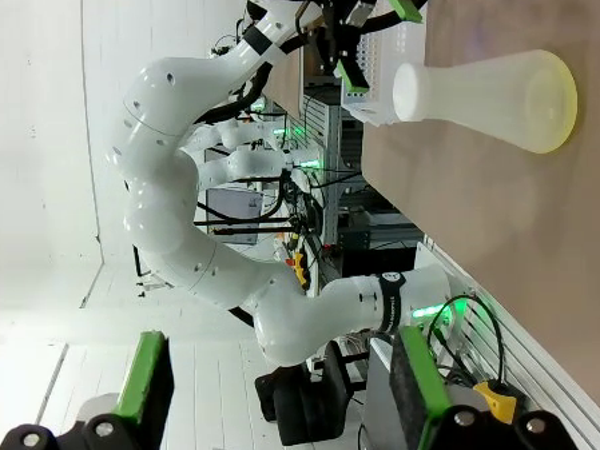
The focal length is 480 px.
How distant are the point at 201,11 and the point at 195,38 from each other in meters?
0.282

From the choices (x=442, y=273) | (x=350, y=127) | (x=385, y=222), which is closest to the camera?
(x=442, y=273)

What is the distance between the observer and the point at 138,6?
4306 millimetres

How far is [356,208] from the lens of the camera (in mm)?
2288

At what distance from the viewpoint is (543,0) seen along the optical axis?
0.425m

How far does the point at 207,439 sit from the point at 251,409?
0.412 meters

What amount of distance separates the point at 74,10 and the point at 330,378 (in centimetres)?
420.2

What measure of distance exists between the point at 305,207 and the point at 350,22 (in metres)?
1.849

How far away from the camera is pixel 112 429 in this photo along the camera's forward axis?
0.311 feet

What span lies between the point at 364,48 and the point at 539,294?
60.5 centimetres

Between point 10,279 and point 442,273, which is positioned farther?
point 10,279

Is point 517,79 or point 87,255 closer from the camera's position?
point 517,79

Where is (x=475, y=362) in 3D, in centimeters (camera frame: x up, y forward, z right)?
(-25.8, 84.6, 33.2)

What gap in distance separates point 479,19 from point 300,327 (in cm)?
57.6

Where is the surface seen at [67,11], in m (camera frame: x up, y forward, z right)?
(2.181, 4.167, -2.333)

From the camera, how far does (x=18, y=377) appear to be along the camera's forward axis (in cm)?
323.7

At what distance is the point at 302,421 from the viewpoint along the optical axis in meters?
2.750

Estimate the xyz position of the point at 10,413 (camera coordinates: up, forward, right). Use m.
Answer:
(-1.376, 2.842, -2.057)

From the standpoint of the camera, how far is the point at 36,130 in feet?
14.923

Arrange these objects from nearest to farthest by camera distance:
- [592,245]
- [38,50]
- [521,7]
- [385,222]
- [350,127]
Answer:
[592,245] → [521,7] → [350,127] → [385,222] → [38,50]

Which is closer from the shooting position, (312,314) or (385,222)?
(312,314)

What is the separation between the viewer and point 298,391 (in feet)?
9.353

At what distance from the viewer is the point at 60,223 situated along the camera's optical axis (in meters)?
4.977
